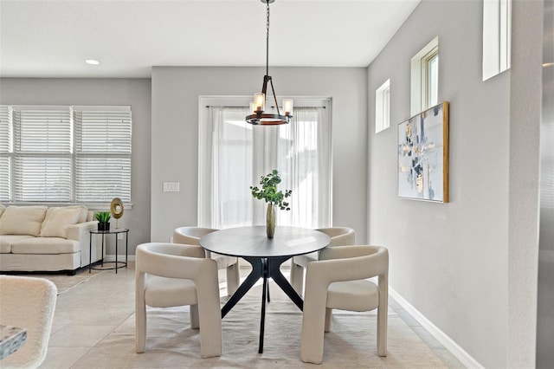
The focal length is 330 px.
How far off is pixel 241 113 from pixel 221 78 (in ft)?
1.76

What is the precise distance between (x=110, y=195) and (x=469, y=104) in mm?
4730

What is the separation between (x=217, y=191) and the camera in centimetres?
451

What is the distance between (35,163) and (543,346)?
5990mm

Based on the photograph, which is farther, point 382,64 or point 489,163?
point 382,64

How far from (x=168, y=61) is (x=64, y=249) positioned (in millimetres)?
2678

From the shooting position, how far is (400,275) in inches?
129

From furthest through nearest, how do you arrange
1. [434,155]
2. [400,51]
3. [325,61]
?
[325,61]
[400,51]
[434,155]

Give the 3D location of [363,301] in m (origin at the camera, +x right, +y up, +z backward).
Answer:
(0.55, -0.75, -2.12)

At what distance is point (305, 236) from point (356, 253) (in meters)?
0.49

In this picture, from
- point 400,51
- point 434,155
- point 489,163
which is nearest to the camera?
point 489,163

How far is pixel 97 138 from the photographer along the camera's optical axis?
16.3 feet

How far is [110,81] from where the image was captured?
498cm

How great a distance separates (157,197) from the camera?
442cm

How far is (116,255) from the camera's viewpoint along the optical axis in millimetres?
4523

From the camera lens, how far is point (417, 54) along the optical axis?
9.41 feet

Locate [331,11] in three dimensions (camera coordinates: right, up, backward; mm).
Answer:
(491, 1544, -2988)

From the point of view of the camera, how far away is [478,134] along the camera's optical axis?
6.58 feet

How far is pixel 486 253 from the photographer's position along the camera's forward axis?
1929 mm

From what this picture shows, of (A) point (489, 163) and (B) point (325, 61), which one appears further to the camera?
(B) point (325, 61)

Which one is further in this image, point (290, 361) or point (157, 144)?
point (157, 144)

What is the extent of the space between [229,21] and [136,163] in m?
2.75

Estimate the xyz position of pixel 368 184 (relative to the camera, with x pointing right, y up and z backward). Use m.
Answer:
(1.19, 0.01, -4.37)
